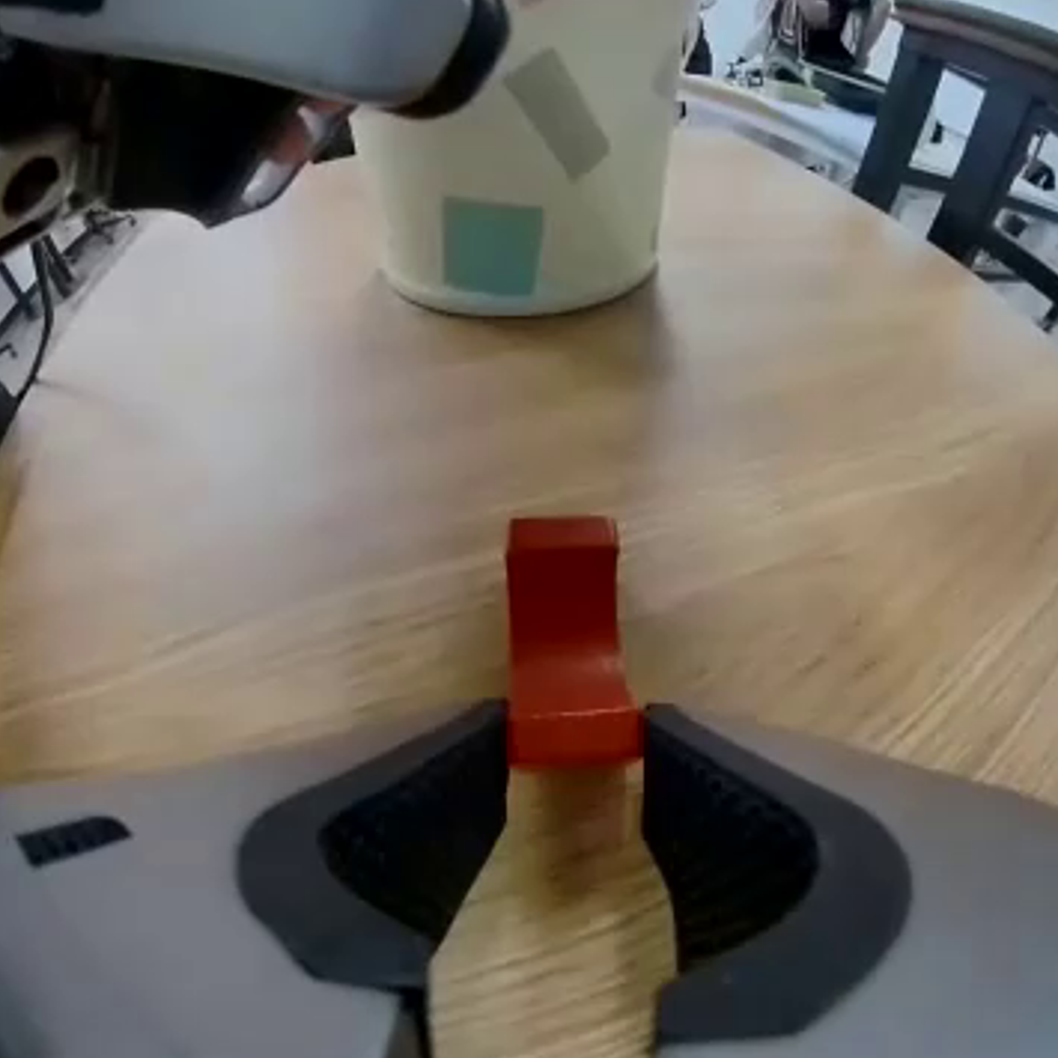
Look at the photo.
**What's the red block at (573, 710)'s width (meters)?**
0.031 meters

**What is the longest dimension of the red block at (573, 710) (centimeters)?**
6.5 centimeters

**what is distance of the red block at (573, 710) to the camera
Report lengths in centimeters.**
10.8 centimeters

